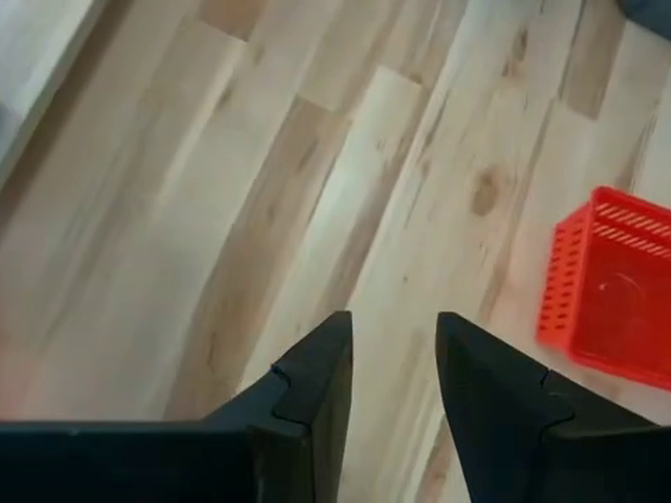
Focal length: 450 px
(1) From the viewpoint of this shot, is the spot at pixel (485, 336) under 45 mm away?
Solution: No
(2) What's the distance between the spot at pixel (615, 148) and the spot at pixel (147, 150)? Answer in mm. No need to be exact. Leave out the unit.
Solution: 352
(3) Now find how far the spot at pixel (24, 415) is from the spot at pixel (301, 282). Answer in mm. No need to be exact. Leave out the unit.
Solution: 174
